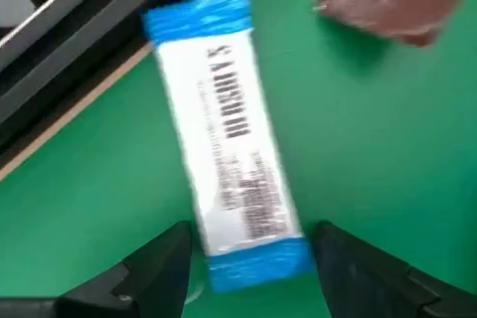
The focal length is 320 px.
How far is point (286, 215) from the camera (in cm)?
10.4
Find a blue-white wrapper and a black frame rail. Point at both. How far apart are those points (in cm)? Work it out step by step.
Blue-white wrapper: at (227, 149), depth ≈ 10.3 cm
Black frame rail: at (14, 94), depth ≈ 10.2 cm
Offset across the image ≈ 7.0 cm
Depth offset = 10.3 - 10.2 = 0.1 cm
Total distance = √(offset across the image² + depth offset²) = √(7.0² + 0.1²) = 7.0 cm
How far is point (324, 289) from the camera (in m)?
0.094
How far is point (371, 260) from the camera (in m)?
0.074
